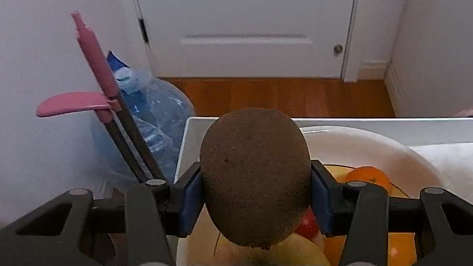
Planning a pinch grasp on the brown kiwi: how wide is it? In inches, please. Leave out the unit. 1.6
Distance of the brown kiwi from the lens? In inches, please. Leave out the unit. 5.1
